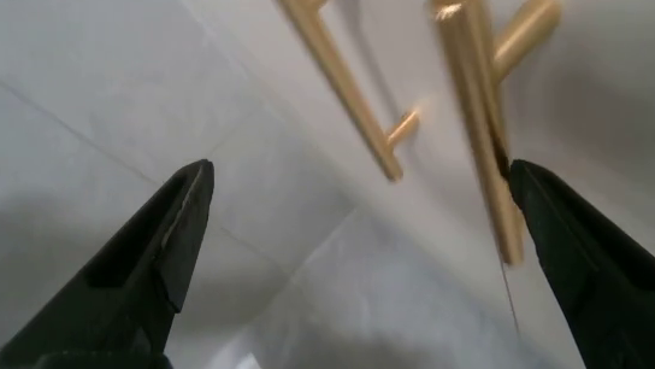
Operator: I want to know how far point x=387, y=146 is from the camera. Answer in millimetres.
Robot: 235
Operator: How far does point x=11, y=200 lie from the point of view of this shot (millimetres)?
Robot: 510
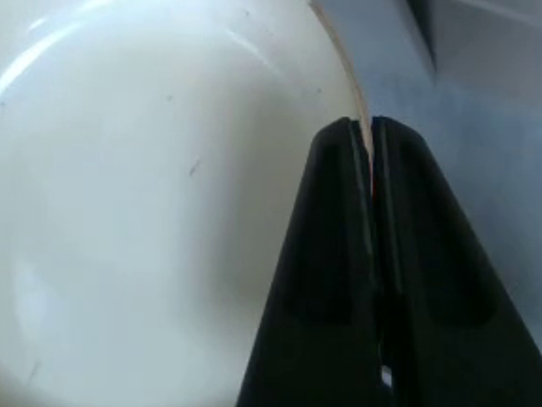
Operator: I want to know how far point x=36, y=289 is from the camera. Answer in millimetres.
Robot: 179
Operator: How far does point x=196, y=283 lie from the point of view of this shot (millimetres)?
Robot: 166
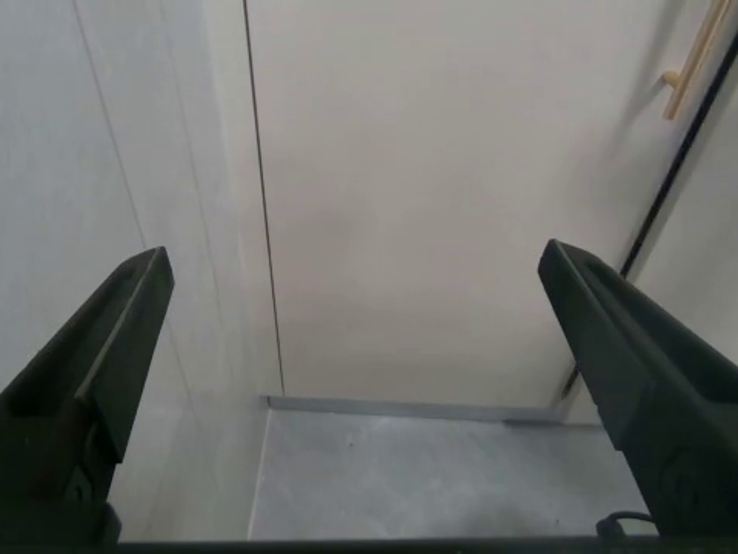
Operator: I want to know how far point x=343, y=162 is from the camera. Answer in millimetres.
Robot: 498
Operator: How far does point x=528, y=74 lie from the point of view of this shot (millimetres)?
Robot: 453
